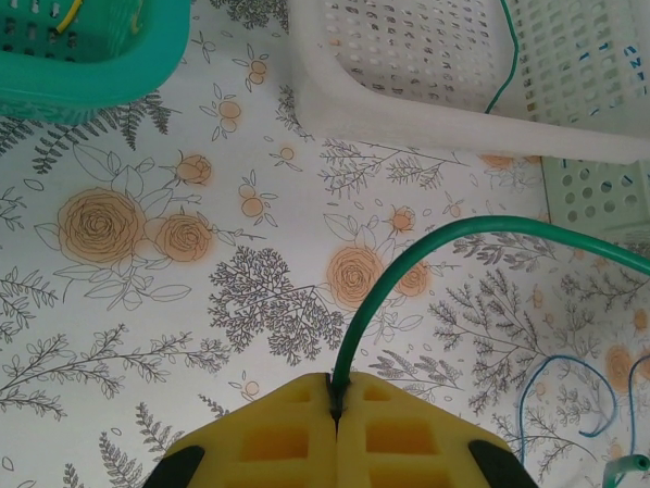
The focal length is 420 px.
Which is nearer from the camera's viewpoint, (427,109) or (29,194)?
(427,109)

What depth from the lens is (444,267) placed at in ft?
0.978

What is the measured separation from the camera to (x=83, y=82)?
12.6 cm

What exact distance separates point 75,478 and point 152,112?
18.7 centimetres

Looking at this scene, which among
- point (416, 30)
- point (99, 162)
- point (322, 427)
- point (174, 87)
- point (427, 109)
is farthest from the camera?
point (416, 30)

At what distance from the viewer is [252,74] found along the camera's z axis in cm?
26.5

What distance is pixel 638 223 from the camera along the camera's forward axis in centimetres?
27.9

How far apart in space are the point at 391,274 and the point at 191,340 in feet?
0.535

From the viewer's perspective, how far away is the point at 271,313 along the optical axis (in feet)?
0.799

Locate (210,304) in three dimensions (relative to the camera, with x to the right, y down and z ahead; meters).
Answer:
(-0.062, 0.033, 0.231)

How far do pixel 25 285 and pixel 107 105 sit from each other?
0.118 metres

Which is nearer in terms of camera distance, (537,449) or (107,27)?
(107,27)

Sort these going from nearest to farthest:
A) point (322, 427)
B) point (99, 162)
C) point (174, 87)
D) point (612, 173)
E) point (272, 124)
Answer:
point (322, 427) → point (99, 162) → point (174, 87) → point (272, 124) → point (612, 173)

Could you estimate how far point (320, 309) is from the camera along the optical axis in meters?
0.256

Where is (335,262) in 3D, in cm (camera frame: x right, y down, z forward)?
(0.7, 1.2, 26.5)

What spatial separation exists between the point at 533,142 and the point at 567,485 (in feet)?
0.864

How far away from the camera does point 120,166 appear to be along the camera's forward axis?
0.224m

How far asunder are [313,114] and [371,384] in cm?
17.9

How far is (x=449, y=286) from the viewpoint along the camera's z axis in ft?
0.977

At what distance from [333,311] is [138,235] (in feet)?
0.389

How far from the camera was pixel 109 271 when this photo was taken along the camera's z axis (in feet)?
0.702

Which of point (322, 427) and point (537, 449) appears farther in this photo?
point (537, 449)

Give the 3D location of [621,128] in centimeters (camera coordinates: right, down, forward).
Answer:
(19.9, -7.7, 27.9)
